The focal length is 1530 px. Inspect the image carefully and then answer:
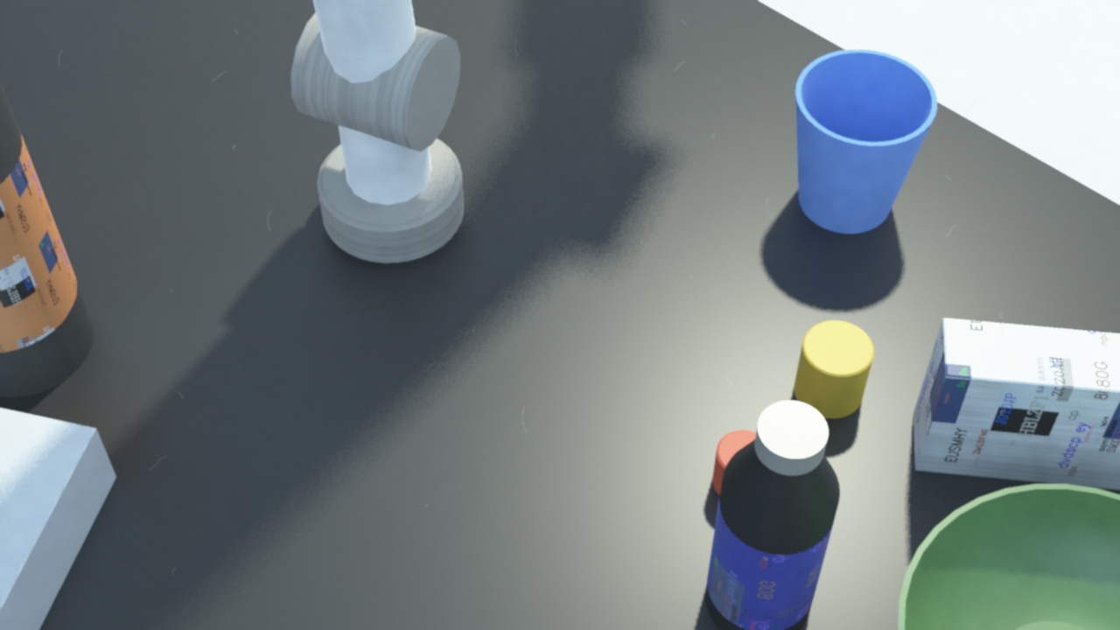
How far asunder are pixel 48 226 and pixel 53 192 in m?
0.16

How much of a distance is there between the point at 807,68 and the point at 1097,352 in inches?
9.46

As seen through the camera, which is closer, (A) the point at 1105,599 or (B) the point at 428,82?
(A) the point at 1105,599

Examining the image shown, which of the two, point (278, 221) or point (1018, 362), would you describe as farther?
point (278, 221)

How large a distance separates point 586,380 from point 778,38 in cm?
31.6

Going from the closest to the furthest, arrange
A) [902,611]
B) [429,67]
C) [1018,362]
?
[902,611], [1018,362], [429,67]

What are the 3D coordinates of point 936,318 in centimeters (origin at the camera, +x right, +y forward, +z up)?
(21.7, 88.1, -0.2)

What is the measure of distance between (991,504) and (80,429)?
457mm

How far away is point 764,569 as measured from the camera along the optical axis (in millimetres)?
694

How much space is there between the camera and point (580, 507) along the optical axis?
801 mm

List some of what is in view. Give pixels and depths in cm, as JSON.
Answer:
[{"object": "cup", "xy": [864, 112], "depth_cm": 92.3}]

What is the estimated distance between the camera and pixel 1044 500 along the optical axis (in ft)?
2.48

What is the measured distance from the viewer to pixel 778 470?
25.67 inches

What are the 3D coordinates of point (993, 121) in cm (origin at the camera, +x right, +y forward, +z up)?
(52.9, 186.8, 23.6)

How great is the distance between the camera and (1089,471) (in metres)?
0.80

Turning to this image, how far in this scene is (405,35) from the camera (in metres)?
0.80

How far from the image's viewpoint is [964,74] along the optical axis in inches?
75.60

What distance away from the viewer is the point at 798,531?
670 millimetres
